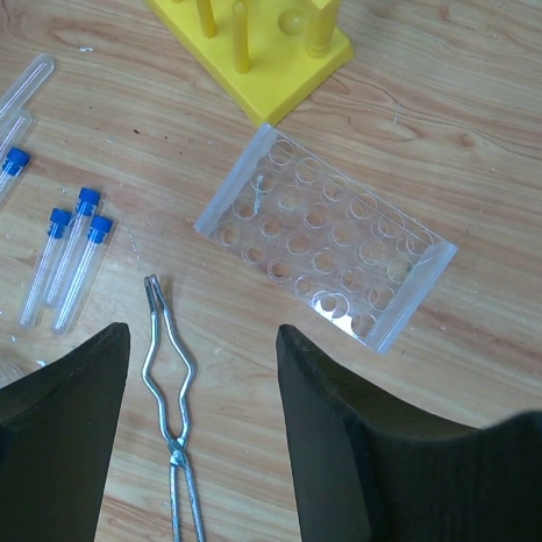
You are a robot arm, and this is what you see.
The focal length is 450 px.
### Tell me the gap between the fingertips and the yellow holed tube rack at (269, 51).
The yellow holed tube rack at (269, 51) sits 21.4 centimeters from the gripper's fingertips.

